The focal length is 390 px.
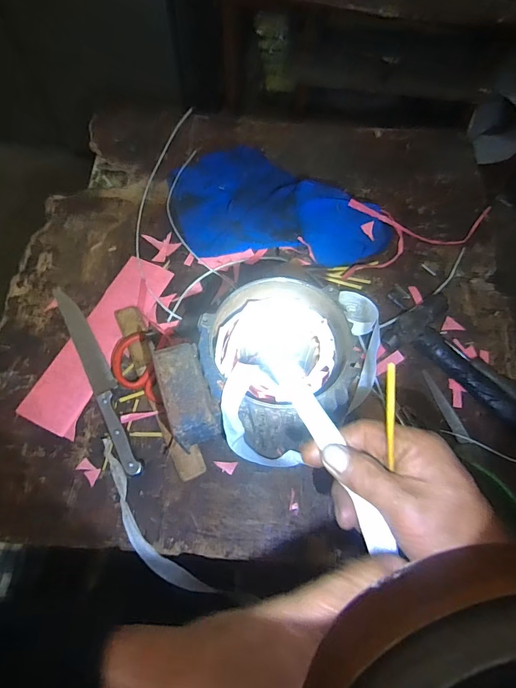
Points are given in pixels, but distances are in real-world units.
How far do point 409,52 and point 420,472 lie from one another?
52.48 inches

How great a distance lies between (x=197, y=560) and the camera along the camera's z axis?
443 mm

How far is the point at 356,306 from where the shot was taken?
0.554 m

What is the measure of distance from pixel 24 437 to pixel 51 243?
296 mm

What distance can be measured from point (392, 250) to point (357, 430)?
16.14 inches

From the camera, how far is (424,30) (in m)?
1.089

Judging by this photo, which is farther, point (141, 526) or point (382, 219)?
point (382, 219)

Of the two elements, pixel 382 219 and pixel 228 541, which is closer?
pixel 228 541

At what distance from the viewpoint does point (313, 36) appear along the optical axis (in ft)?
3.938

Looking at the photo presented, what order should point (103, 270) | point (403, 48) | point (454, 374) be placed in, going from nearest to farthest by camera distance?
point (454, 374) < point (103, 270) < point (403, 48)

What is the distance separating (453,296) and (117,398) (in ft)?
1.662

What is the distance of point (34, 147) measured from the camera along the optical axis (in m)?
1.358

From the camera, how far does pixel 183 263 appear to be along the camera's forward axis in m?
0.605

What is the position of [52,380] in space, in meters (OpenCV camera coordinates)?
(-0.269, 0.047, 0.517)

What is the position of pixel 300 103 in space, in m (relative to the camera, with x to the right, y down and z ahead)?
(0.145, -0.819, 1.345)

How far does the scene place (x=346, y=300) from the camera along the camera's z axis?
1.837 ft

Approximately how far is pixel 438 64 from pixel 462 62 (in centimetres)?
6.2

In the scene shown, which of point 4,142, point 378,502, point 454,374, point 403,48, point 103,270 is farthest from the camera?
point 4,142

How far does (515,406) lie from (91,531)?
0.533 metres

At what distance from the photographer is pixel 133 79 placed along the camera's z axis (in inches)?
49.40

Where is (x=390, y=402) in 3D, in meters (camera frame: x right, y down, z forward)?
(0.083, 0.037, 0.249)

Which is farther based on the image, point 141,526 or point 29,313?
point 29,313

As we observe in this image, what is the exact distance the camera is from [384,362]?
549 mm
